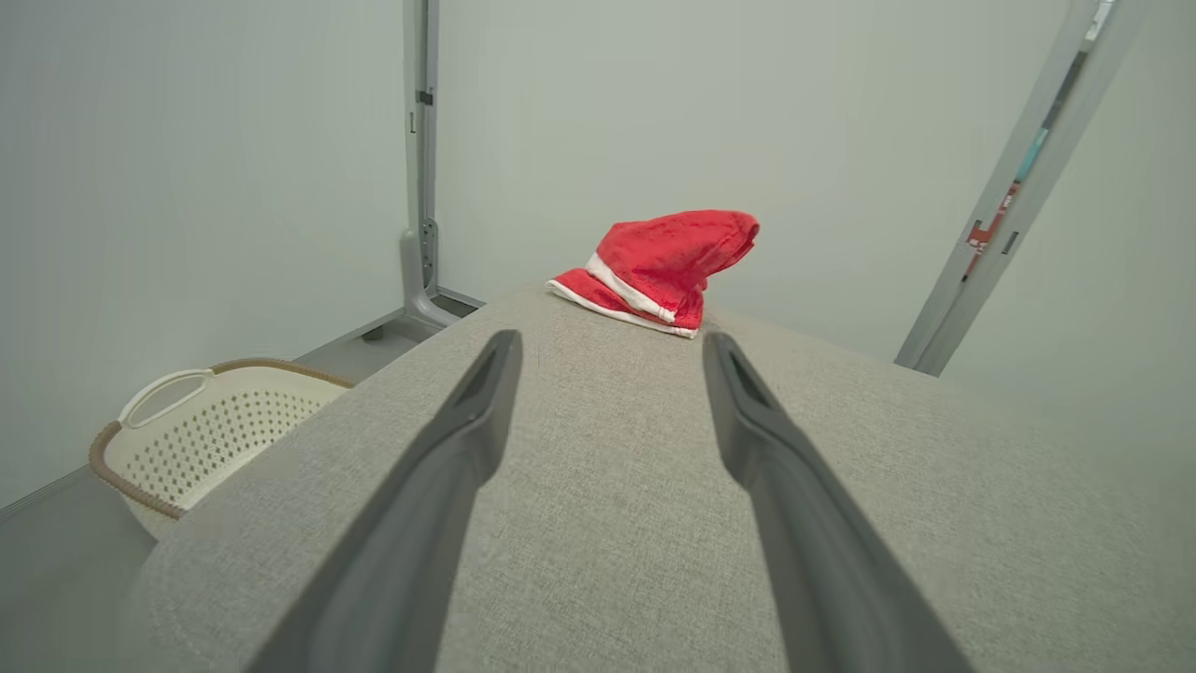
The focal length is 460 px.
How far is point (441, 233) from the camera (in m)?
1.021
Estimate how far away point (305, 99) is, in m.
0.640
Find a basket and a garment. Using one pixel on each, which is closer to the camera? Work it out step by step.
Basket: at (200, 425), depth ≈ 60.1 cm
Garment: at (659, 266), depth ≈ 44.4 cm
Depths: 44.4 < 60.1
Answer: garment
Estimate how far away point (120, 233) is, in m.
0.491
